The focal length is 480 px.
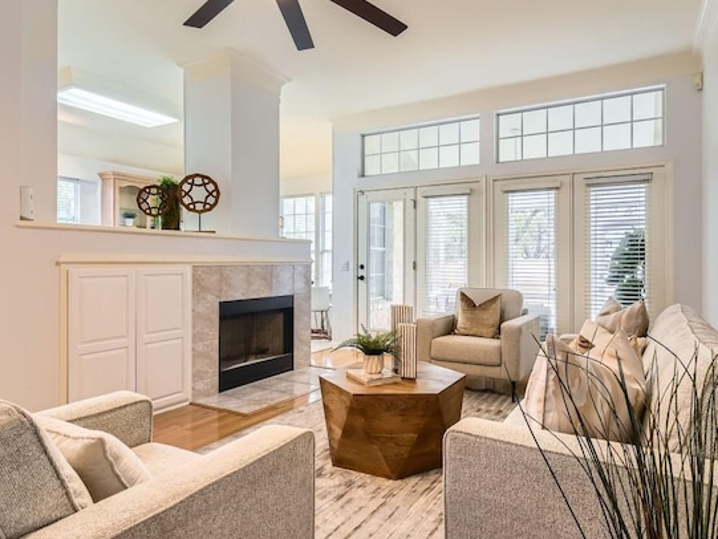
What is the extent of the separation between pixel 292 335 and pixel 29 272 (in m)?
2.33

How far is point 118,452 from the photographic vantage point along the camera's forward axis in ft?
3.69

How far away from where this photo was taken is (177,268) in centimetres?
358

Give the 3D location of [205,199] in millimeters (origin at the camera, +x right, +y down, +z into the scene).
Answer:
(-1321, -601, 4211)

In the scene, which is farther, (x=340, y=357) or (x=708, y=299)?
(x=340, y=357)

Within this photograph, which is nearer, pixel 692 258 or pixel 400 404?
pixel 400 404

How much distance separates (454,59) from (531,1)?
984mm

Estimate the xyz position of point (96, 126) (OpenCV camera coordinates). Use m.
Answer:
(-3.01, -1.64, 5.66)

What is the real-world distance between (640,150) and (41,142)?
4.60m

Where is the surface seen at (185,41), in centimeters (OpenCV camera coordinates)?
(-136, -179, 384)

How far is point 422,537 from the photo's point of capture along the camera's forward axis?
1.85 m

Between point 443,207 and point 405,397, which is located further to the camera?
point 443,207

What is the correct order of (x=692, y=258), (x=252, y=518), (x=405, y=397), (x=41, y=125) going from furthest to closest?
(x=692, y=258)
(x=41, y=125)
(x=405, y=397)
(x=252, y=518)

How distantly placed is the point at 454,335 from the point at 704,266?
2068mm

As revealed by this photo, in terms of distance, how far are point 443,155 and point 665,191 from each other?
2.20m

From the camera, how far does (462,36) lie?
3683mm

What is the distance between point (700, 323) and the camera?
198 cm

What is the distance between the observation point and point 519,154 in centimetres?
480

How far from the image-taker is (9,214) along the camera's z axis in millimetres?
2663

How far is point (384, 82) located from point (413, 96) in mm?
499

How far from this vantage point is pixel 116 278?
10.4 feet

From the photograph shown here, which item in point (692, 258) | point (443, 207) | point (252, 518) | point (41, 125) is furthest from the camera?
point (443, 207)

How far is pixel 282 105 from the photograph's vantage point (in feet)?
17.4
